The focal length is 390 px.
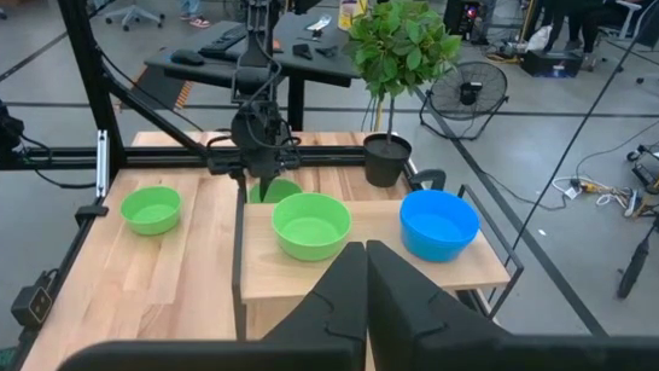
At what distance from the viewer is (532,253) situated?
2020 mm

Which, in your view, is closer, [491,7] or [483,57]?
[483,57]

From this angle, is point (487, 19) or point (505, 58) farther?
point (487, 19)

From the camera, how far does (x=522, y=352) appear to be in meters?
0.038

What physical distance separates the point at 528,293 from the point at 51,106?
324.9cm

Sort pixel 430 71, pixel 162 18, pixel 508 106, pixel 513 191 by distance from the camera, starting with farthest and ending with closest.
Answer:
pixel 162 18 > pixel 508 106 > pixel 513 191 > pixel 430 71

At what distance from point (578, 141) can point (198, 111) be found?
2938 mm

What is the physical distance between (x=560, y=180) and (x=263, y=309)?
2603 mm

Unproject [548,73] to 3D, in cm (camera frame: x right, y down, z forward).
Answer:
(232.5, -119.0, 414.2)

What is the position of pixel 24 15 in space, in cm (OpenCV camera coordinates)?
(-334.2, -186.7, 426.7)

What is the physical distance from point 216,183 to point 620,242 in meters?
2.262

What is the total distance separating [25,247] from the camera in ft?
5.787

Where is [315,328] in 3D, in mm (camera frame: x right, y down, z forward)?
(-2, 22, 60)

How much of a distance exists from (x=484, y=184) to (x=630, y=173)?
1173 millimetres

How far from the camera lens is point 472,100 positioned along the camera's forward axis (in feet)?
9.355

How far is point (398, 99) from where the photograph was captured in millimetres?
3381

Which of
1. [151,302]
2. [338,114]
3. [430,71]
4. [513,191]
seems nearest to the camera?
[151,302]

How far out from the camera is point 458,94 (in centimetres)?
285.7

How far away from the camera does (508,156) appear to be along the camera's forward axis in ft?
9.083

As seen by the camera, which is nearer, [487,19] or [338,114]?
[338,114]

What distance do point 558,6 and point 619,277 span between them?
132.93 inches

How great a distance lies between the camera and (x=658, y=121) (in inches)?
135.33

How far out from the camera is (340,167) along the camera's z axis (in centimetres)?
103.3
